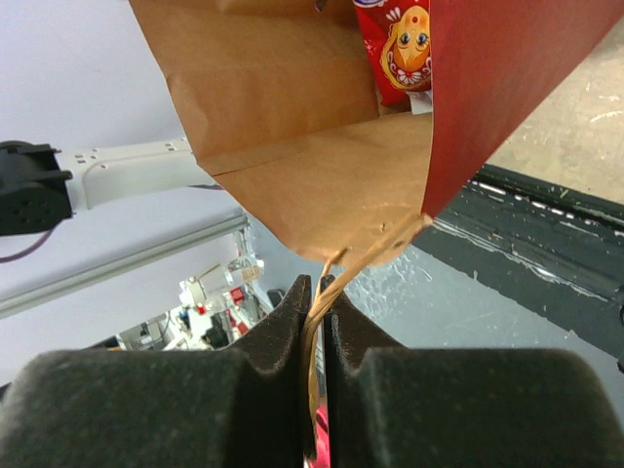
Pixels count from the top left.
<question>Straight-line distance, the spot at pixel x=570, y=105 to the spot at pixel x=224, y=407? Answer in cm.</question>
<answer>35.1 cm.</answer>
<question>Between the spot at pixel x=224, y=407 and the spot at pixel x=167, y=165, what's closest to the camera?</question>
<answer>The spot at pixel x=224, y=407.</answer>
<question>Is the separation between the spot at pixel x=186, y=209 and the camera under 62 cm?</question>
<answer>No.</answer>
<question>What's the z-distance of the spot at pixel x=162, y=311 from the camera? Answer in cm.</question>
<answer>113.3 cm.</answer>
